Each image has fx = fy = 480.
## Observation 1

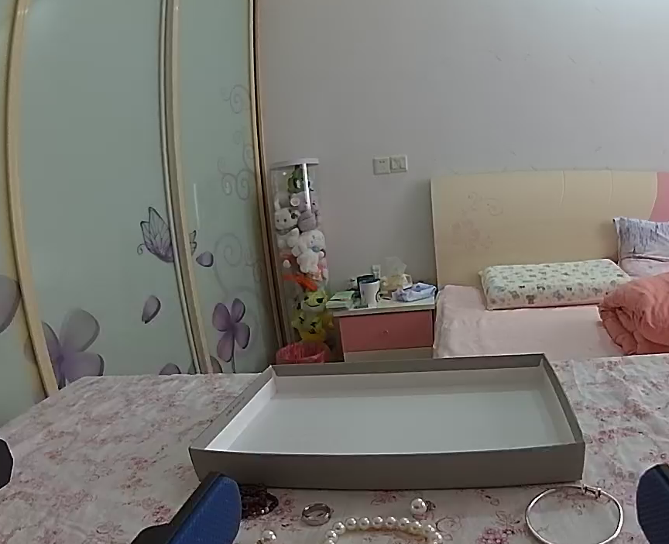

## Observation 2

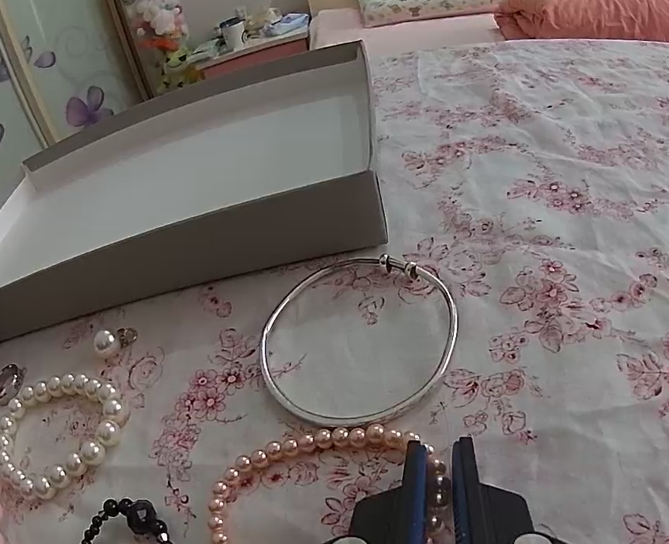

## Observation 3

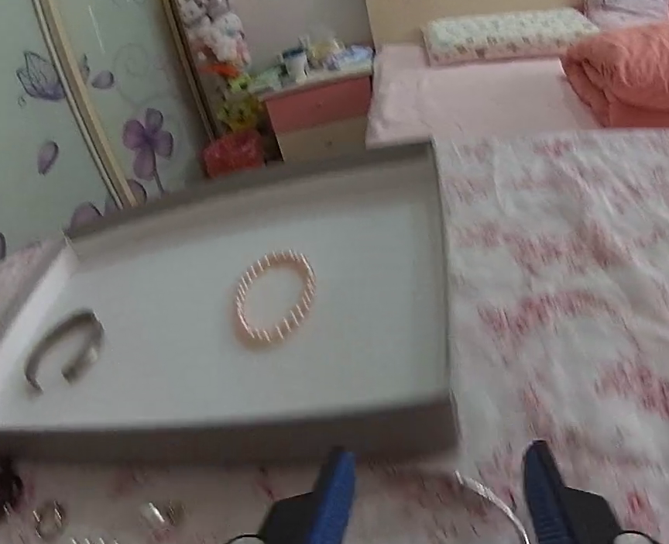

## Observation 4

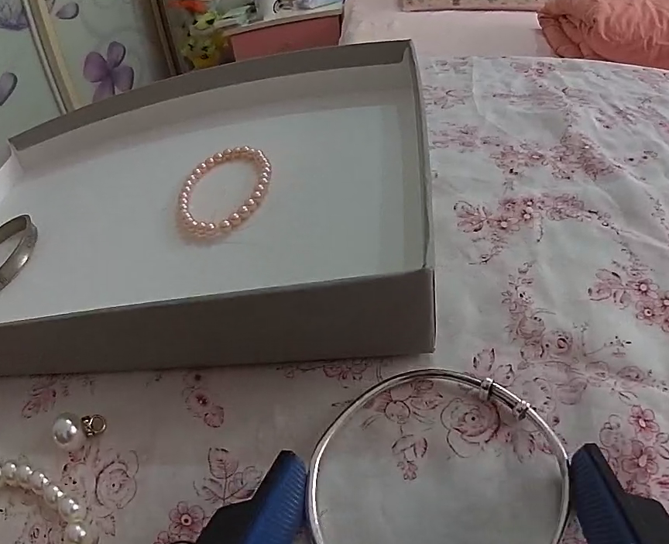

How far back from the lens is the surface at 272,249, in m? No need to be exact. 0.2 meters.
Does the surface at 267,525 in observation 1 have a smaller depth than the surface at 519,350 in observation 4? No.
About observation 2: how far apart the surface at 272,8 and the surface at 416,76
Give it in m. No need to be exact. 1.9 meters.
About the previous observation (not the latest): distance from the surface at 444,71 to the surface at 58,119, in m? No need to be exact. 1.3 meters.
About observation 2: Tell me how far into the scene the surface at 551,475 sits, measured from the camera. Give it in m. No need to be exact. 0.1 meters.
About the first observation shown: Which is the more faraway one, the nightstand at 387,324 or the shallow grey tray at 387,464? The nightstand.
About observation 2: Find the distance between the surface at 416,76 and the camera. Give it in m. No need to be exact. 0.3 meters.
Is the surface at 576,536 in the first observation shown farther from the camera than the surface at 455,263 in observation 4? Yes.
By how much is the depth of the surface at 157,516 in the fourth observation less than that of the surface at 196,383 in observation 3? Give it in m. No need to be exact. 0.1 meters.
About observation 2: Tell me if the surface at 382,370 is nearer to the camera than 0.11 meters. No.
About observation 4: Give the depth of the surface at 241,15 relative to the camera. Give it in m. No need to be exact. 1.8 meters.
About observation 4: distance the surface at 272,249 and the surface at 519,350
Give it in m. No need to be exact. 0.1 meters.
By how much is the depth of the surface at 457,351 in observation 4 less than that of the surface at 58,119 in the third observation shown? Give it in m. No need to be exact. 1.2 meters.
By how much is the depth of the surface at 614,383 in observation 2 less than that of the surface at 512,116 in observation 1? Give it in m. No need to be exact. 2.1 meters.
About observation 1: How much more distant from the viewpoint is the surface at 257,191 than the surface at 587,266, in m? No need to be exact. 0.5 meters.
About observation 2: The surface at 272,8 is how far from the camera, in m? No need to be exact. 1.9 meters.
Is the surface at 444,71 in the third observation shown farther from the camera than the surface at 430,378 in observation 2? Yes.
